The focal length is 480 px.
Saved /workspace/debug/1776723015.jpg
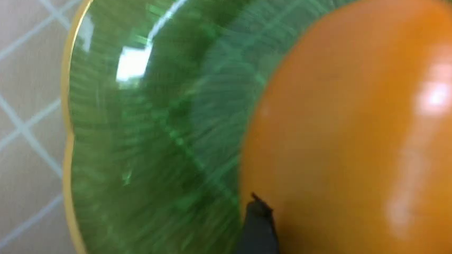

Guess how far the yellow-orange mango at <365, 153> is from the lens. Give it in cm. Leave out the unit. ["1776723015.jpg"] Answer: 10.1
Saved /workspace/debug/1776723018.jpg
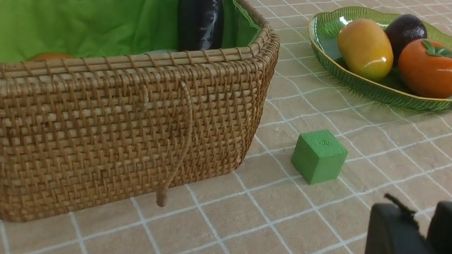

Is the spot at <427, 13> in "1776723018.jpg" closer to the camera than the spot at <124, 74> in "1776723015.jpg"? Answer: no
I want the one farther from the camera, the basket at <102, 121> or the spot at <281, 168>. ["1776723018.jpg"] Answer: spot at <281, 168>
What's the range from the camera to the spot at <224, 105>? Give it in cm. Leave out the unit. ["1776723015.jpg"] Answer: 23.2
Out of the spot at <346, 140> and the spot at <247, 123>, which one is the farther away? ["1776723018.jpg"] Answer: spot at <346, 140>
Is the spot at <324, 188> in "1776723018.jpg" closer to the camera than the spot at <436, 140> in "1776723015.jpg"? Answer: no
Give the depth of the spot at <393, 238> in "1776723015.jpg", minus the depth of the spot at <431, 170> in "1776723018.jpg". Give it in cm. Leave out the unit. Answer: -41.8
